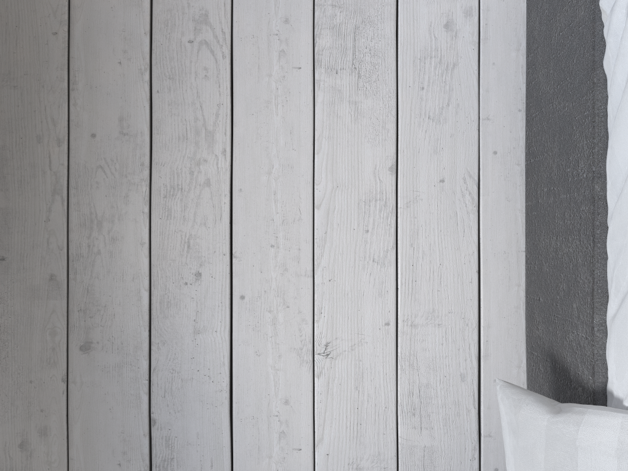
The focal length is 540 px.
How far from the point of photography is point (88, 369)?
3.75 feet

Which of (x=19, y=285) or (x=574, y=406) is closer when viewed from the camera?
(x=574, y=406)

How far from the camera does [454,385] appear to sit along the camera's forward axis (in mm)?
1143

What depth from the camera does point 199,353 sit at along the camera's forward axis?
1142 millimetres

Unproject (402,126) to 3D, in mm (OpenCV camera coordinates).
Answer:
(185, -227, 1145)

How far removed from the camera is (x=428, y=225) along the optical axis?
3.75ft

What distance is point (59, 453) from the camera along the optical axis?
114cm

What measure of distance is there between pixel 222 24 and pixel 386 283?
0.64 m

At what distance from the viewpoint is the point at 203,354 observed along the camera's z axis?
114 centimetres

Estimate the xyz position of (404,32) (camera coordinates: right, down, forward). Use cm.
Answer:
(19, -42, 115)

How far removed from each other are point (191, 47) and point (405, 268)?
0.65m

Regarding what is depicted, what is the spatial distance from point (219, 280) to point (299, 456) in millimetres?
406

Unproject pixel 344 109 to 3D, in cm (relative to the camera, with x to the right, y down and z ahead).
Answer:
(7, -26, 115)

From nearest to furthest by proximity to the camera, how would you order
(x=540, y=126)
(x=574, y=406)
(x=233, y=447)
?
1. (x=574, y=406)
2. (x=540, y=126)
3. (x=233, y=447)

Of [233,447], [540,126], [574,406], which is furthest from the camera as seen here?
[233,447]

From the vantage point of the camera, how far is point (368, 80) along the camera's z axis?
114cm

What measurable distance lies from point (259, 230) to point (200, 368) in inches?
12.5

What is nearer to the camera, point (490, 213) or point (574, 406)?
point (574, 406)

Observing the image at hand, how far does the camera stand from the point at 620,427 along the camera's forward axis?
0.71 m

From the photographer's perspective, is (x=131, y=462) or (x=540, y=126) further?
(x=131, y=462)

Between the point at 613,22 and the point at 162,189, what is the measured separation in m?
0.85

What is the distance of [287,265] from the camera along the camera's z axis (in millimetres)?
1143

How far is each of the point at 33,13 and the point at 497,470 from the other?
4.50ft
